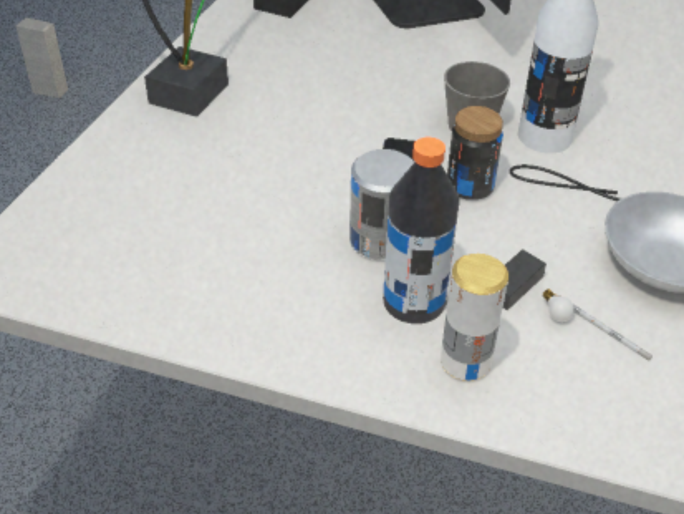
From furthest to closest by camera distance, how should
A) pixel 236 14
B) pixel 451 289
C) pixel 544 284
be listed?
pixel 236 14, pixel 544 284, pixel 451 289

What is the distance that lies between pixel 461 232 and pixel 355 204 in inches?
5.94

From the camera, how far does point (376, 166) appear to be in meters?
0.944

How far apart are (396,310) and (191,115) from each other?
1.460ft

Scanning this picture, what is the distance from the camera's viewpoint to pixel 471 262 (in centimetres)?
80.7

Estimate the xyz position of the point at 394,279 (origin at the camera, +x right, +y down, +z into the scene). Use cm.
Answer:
(5.5, 2.3, 89.8)

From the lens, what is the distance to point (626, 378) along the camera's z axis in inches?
34.58

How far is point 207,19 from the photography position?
137.7 cm

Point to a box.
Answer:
[522,276]

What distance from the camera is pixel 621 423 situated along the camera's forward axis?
0.840m

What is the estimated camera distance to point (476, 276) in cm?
79.4

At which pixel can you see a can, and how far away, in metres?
[373, 199], 0.931 metres

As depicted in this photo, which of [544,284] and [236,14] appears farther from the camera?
[236,14]

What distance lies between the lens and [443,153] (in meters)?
0.800

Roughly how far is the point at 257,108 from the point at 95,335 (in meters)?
0.423

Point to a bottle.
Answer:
[562,53]

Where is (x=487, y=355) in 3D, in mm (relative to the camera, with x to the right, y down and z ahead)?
(144, 97, 853)

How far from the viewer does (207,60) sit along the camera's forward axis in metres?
1.204

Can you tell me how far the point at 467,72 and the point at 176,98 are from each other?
395mm
